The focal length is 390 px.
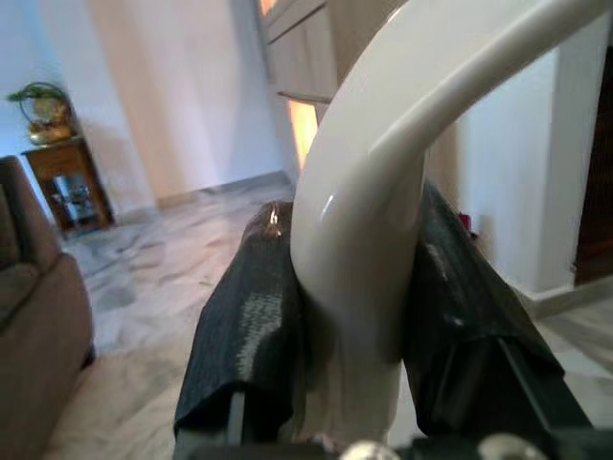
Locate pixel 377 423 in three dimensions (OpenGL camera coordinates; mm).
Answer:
(16, -46, -89)

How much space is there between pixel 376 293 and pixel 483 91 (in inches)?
1.98

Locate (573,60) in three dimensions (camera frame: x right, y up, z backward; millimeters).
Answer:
(685, 418, -993)

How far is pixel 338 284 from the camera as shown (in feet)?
0.21

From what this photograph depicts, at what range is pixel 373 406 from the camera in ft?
0.27

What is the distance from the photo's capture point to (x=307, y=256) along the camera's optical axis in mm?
63

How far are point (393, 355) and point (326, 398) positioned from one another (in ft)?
0.05

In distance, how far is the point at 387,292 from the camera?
0.06 meters

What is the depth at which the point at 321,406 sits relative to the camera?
7.8 cm

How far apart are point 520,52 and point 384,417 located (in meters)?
0.08

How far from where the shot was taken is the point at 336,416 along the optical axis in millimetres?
81

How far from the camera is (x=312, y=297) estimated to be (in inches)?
2.59

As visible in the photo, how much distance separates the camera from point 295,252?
67 mm

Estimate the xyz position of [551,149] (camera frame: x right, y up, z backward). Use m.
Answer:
(0.676, 0.204, -1.066)

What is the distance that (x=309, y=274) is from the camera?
64mm
